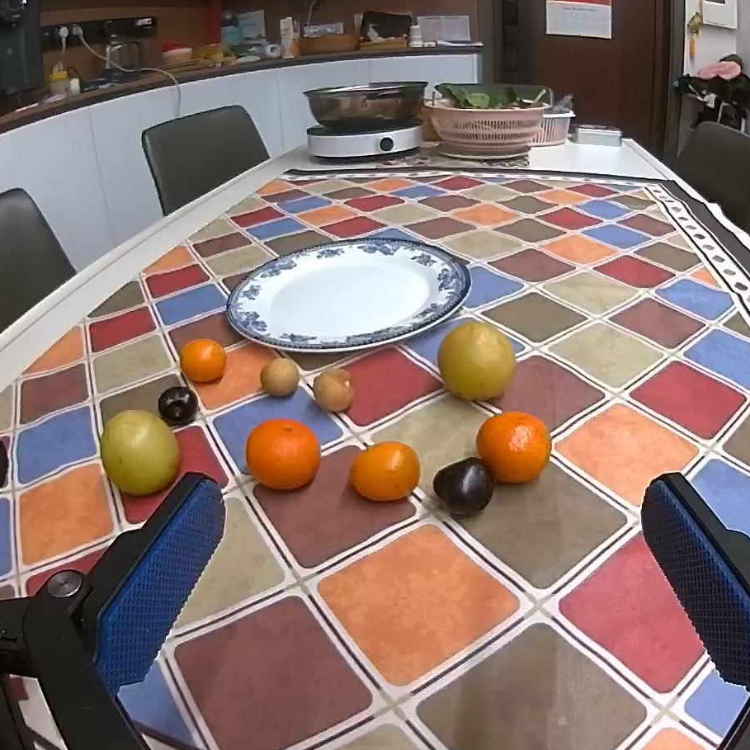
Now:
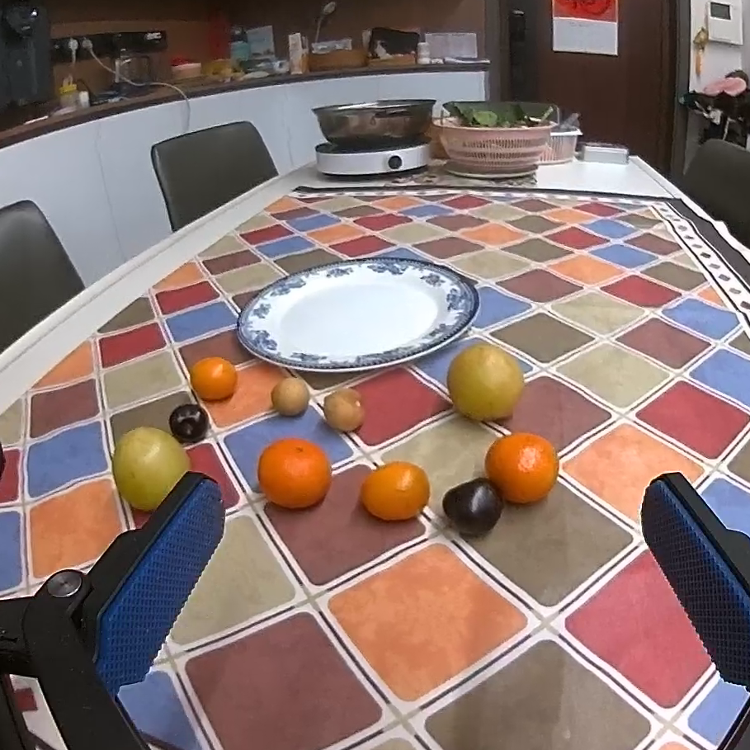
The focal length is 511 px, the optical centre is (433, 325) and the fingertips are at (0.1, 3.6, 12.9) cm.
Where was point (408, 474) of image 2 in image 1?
[398, 453]
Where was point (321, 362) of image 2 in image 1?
[310, 343]
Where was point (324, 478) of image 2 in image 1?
[313, 459]
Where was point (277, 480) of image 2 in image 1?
[265, 461]
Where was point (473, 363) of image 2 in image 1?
[463, 342]
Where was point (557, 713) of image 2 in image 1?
[551, 698]
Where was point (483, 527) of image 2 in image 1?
[474, 508]
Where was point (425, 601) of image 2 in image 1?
[416, 585]
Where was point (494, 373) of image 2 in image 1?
[485, 352]
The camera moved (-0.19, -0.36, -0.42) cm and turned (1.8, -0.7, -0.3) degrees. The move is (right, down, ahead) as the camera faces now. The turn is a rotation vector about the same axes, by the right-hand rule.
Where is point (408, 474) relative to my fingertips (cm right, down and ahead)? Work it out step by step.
Same point in image 1: (398, 453)
Lens distortion: small
Corrected for the turn = (398, 453) rotated by (-1.8, 0.7, 0.3) degrees = (403, 470)
Parallax in x = 403 − 408 = -5 px, too small to triangulate
Estimated depth ≈ 25.2 cm
Right of the camera ≈ -1.2 cm
Down from the camera ≈ 7.6 cm
Offset = (right, down, depth) − fingertips = (-1.2, 7.6, 25.2) − (0.1, 3.6, 12.9) = (-1.3, 4.0, 12.3) cm
Between the fingers? no
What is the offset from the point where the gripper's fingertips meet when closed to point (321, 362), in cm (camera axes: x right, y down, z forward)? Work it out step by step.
Same point in image 1: (310, 343)
Lens distortion: small
Corrected for the turn = (310, 343) rotated by (-1.8, 0.7, 0.3) degrees = (316, 358)
Parallax in x = 316 − 321 = -5 px, too small to triangulate
Estimated depth ≈ 37.6 cm
Right of the camera ≈ -8.4 cm
Down from the camera ≈ 2.8 cm
Offset = (right, down, depth) − fingertips = (-8.4, 2.8, 37.6) − (0.1, 3.6, 12.9) = (-8.5, -0.8, 24.7) cm
Between the fingers? no
